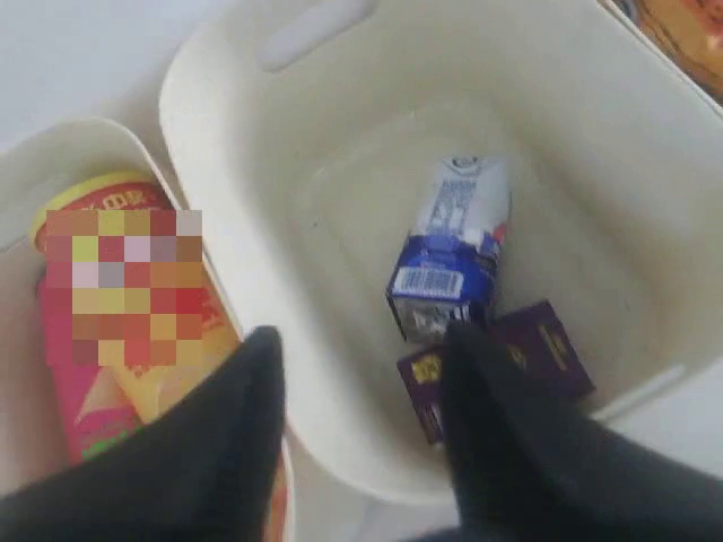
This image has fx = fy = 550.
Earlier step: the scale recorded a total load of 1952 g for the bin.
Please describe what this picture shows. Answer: The picture shows a robot gripper's blurred dark fingers above a white bin holding a blue-and-white carton and a dark purple package, with colorful packaged items in a neighboring bin on the left.
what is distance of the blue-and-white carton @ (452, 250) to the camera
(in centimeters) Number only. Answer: 26.9
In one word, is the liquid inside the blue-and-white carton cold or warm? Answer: Unknown.
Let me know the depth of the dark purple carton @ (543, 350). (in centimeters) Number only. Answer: 27.6
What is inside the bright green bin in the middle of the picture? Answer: The bin in the middle is white or cream rather than bright green, and it holds a carton and a dark purple package.
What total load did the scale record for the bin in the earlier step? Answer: The scale recorded a total load of 1952 g.
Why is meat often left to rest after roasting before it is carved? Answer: Resting allows the juices to redistribute, so that the meat stays moist when it is carved.
